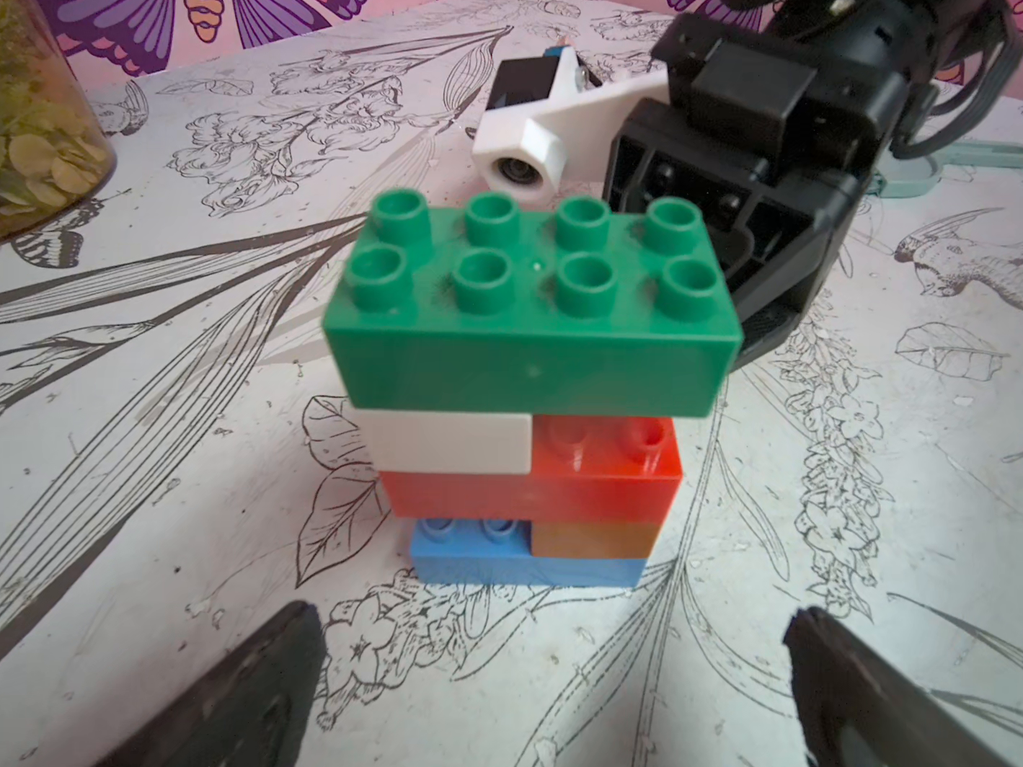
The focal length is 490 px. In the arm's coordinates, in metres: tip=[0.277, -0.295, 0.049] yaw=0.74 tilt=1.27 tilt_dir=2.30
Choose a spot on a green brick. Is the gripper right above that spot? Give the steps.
Green brick: pixel (496, 307)
Where the gripper would land: (552, 693)
Offset right in the image ≈ -0.012 m
Offset up in the image ≈ 0.026 m
Image right, in the arm's axes = (cos(yaw), sin(yaw)) = (cos(0.74), sin(0.74)) = (0.738, 0.674)
Image up, in the arm's axes = (-sin(yaw), cos(yaw)) = (-0.674, 0.738)
Move = offset right × image right + offset up × image up = -0.012 × (0.738, 0.674) + 0.026 × (-0.674, 0.738) = (-0.026, 0.011) m
Target = tip + move = (0.277, -0.295) + (-0.026, 0.011) = (0.251, -0.284) m
Length of the move = √((-0.026)² + 0.011²) = 0.028 m
Lined up (within 0.02 m)? 0.028 ≥ 0.02, so no
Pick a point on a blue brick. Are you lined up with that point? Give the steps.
Blue brick: pixel (462, 551)
Where the gripper would land: (552, 693)
Offset right in the image ≈ -0.024 m
Offset up in the image ≈ 0.025 m
Image right, in the arm's axes = (cos(yaw), sin(yaw)) = (cos(0.74), sin(0.74)) = (0.738, 0.674)
Image up, in the arm's axes = (-sin(yaw), cos(yaw)) = (-0.674, 0.738)
Move = offset right × image right + offset up × image up = -0.024 × (0.738, 0.674) + 0.025 × (-0.674, 0.738) = (-0.035, 0.002) m
Target = tip + move = (0.277, -0.295) + (-0.035, 0.002) = (0.242, -0.293) m
Length of the move = √((-0.035)² + 0.002²) = 0.035 m
Lined up (within 0.02 m)? 0.035 ≥ 0.02, so no
